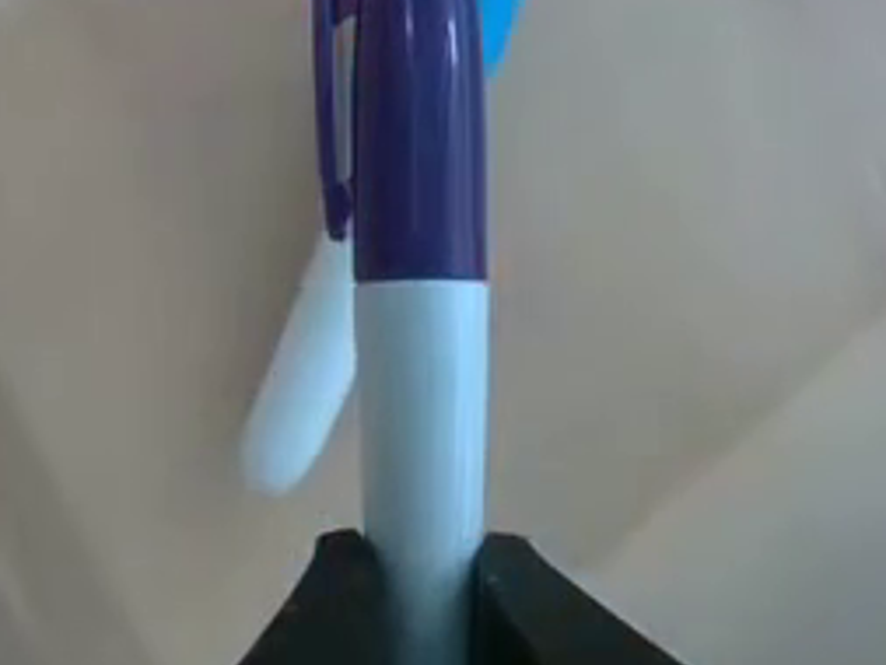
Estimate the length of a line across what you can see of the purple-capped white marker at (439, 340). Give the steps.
True span ≈ 1.2 cm
Edges: (360, 344), (489, 339)
Apparent span = √((489 − 360)² + (344 − 339)²) = 129 px
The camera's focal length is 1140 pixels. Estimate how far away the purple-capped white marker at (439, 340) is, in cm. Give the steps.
Distance from the camera = focal length × true span / apparent span = 1140 × 1.2 / 129 = 10.6 cm
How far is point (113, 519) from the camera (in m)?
0.15
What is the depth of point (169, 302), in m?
0.15
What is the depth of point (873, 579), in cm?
18.1
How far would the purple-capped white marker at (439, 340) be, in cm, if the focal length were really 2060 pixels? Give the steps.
Distance from the camera = focal length × true span / apparent span = 2060 × 1.2 / 129 = 19.2 cm
